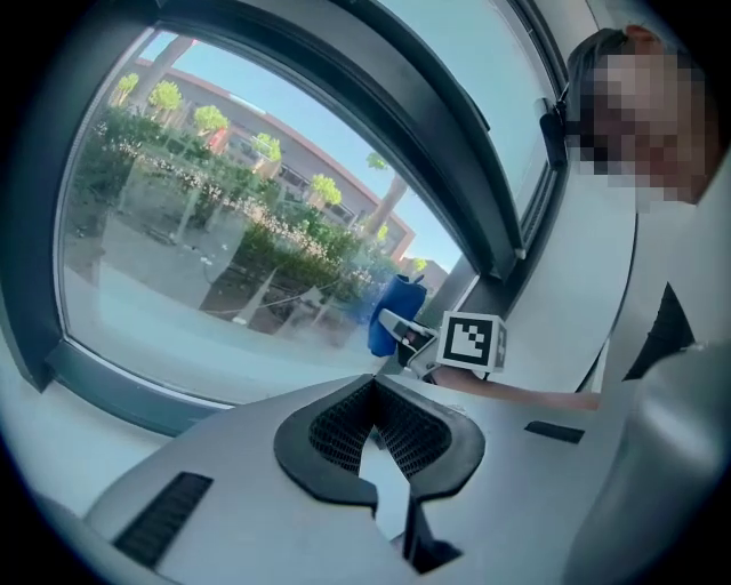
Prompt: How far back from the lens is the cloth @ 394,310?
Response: 29.2cm

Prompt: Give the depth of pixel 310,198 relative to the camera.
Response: 24.1cm

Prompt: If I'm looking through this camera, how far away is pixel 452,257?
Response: 41.8cm

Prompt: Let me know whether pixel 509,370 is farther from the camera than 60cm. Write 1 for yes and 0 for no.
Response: 0

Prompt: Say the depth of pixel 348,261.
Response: 32.6cm

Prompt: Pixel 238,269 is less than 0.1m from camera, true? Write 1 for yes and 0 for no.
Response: 0

